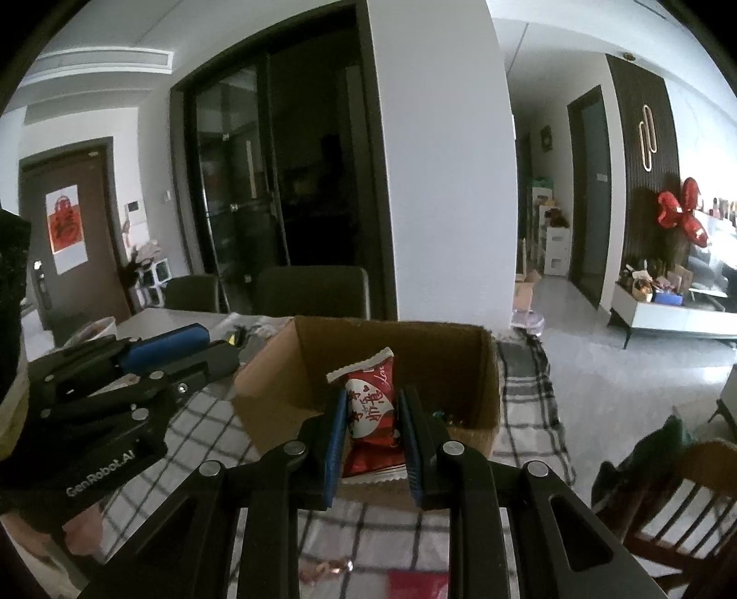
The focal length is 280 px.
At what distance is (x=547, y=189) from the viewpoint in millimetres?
2981

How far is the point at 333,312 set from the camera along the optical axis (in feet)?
2.362

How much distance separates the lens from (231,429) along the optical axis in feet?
1.215

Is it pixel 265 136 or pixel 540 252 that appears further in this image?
pixel 540 252

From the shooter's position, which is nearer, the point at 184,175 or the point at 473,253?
the point at 473,253

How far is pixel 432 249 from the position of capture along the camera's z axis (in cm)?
128.4

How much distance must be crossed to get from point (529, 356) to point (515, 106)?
4110mm

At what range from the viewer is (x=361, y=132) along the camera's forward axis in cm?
123.6

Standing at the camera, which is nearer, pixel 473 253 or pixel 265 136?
pixel 473 253

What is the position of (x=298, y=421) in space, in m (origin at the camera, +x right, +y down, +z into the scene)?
(-0.059, 0.082, 0.207)

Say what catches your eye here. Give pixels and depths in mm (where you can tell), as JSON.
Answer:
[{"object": "pink packet", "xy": [417, 585]}, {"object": "checked tablecloth", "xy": [525, 406], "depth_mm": 360}, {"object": "small wrapped snack", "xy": [330, 569]}, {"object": "wooden chair", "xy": [682, 498]}]

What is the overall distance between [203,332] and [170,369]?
5.4cm

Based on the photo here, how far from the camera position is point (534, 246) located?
10.153 ft

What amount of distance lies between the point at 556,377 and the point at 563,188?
2631 millimetres

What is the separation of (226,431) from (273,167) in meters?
1.535

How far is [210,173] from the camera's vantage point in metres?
1.550

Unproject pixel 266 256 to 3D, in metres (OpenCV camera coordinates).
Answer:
(-0.688, -0.391, 1.720)

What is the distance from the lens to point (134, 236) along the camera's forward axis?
5.452 feet
